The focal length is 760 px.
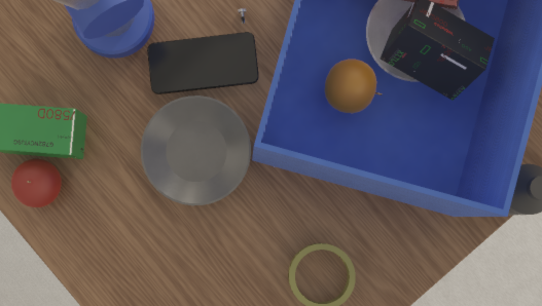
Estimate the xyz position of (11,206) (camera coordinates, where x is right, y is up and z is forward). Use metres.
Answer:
(-0.380, -0.079, 1.091)

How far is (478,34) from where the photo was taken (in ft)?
3.401

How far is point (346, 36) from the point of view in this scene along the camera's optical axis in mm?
1126

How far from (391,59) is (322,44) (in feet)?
0.388

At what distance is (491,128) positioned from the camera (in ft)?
3.393

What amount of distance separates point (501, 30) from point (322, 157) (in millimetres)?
314

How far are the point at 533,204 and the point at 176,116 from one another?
0.494 metres

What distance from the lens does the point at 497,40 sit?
1.132 meters

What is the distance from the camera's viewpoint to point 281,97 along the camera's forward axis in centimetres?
111.5

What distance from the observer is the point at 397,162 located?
3.650ft

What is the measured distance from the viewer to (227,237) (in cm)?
109.8

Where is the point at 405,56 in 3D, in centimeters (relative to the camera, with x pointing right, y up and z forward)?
(17.9, 12.8, 103.9)

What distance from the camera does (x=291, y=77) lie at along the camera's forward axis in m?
1.118

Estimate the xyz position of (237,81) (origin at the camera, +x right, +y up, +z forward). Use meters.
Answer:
(-0.050, 0.104, 1.109)

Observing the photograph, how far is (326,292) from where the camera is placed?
3.597 feet
